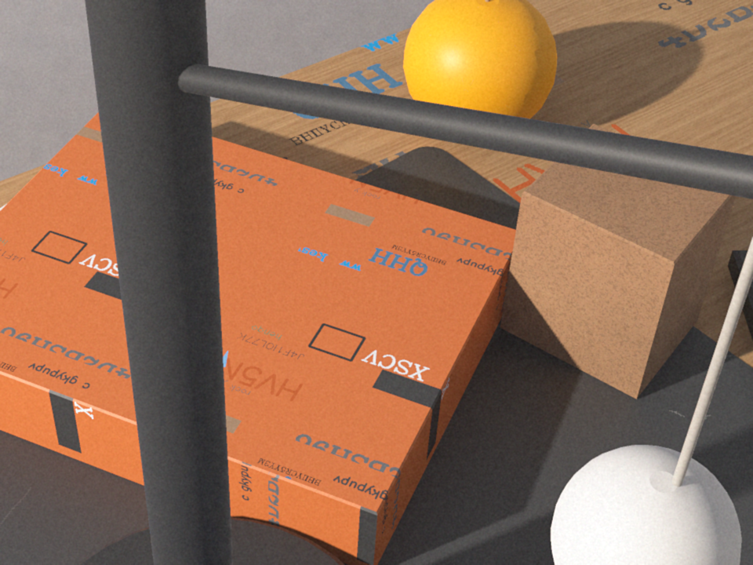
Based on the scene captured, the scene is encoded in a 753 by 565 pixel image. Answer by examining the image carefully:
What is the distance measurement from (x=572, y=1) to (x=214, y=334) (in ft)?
1.764

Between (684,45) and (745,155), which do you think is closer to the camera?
(745,155)

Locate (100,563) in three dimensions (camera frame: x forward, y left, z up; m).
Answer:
(0.479, 0.101, -0.103)

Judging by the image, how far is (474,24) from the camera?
0.650 m

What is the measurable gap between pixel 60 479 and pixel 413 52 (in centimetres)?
28.4

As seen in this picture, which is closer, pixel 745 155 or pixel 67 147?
pixel 745 155

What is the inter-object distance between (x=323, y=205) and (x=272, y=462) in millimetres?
148

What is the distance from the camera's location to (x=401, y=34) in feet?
2.518

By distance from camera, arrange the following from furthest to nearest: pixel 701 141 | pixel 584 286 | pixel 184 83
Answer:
pixel 701 141 > pixel 584 286 > pixel 184 83

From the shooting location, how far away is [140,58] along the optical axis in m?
0.261

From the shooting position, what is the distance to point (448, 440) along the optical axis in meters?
0.547

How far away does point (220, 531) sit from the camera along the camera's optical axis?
380mm

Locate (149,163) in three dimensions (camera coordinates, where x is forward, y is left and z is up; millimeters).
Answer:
(279, 49, 25)

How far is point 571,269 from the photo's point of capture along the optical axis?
54.8 cm

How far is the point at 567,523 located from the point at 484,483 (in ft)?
0.974

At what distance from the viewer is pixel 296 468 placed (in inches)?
19.05

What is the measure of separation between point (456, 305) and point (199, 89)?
0.980 ft

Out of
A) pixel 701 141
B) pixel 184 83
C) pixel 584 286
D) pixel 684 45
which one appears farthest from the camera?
pixel 684 45

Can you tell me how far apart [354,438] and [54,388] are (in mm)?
118

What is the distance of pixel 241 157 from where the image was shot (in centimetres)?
61.5

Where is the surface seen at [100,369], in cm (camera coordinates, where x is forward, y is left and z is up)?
(51.4, 10.9, -3.4)

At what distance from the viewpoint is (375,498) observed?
1.560 ft

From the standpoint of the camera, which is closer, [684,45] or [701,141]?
[701,141]
